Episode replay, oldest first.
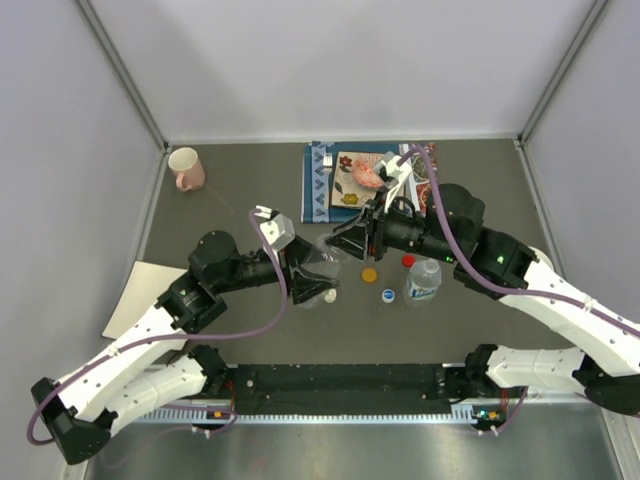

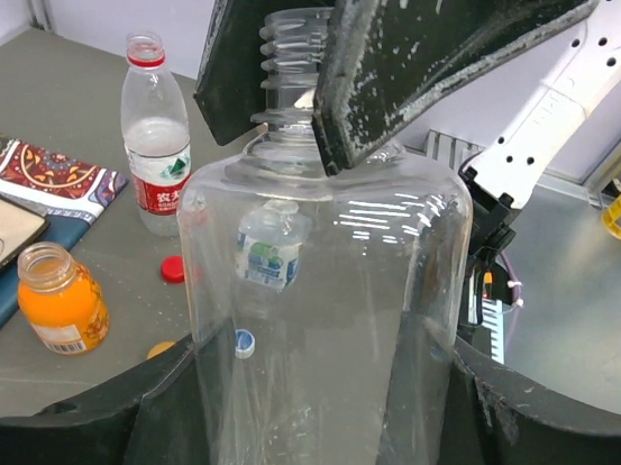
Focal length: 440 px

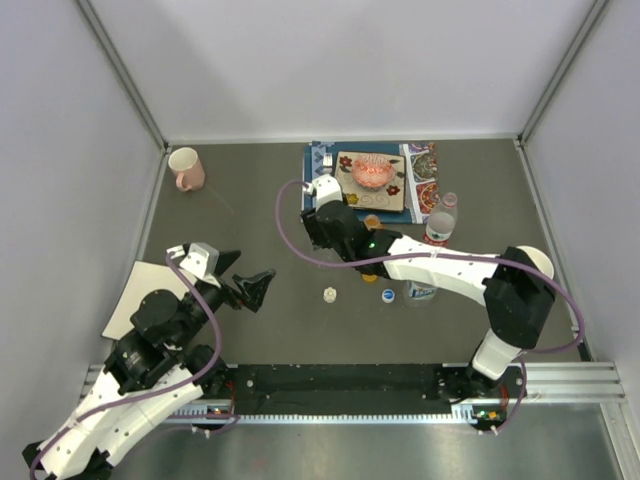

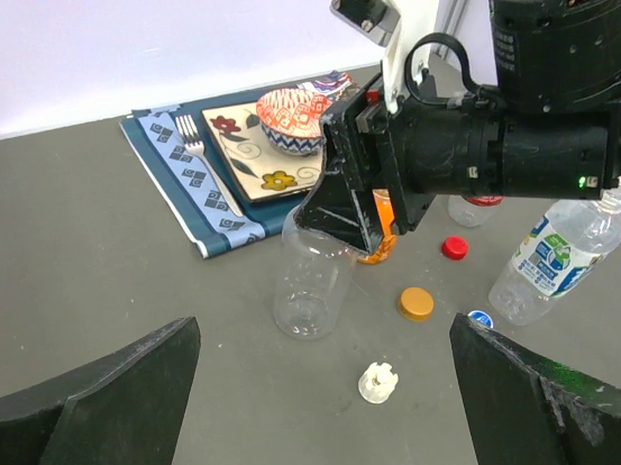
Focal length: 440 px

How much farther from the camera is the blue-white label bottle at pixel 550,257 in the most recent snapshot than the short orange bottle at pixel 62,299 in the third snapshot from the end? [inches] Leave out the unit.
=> 2.5
